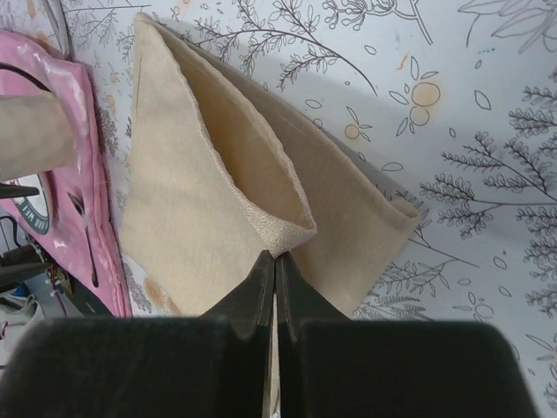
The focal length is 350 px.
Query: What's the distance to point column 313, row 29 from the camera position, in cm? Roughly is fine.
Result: 19
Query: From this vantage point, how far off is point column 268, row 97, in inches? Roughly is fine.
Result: 9
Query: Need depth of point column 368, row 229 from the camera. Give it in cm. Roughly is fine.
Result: 20
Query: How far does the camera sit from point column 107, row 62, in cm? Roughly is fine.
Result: 32
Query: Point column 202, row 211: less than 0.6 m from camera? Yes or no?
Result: yes
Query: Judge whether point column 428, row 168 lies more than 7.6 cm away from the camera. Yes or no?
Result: yes
